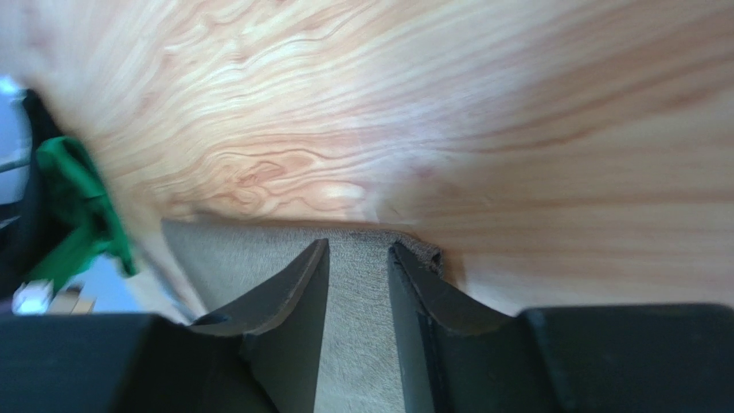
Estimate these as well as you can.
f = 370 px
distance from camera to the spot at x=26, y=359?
The depth is 32 mm.
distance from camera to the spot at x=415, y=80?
The depth is 113 mm.
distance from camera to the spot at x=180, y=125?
The depth is 240 mm.
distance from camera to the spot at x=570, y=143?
The depth is 92 mm.
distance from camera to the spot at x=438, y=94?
The depth is 109 mm.
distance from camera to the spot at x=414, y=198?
The depth is 134 mm.
